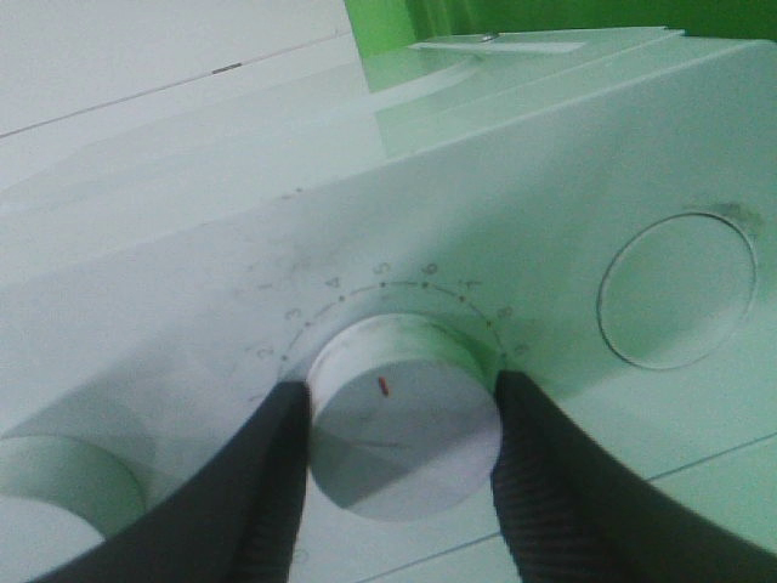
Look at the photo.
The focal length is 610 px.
Report the horizontal and vertical correction that brings the gripper in line with the round button located at (675, 294). (in centimetres) No need to be exact. Don't use digits.
right: six centimetres and up: two centimetres
Let me know the depth of the round button located at (675, 294). (in centimetres) No need to be exact. Don't use digits.
thirteen centimetres
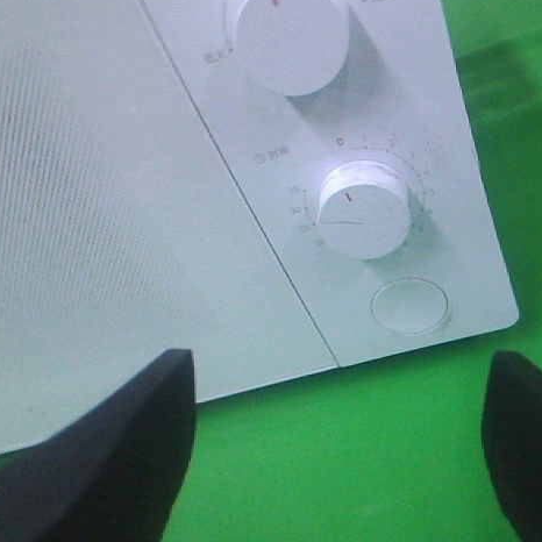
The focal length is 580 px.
Report the horizontal and vertical correction that brings the gripper in line with the top knob located at (289, 29). (in centimetres) No need to be exact. Don't use digits.
left: one centimetre and up: seven centimetres
Let me know the depth of the top knob located at (289, 29). (in centimetres) No need to be exact. Don't use digits.
eighteen centimetres
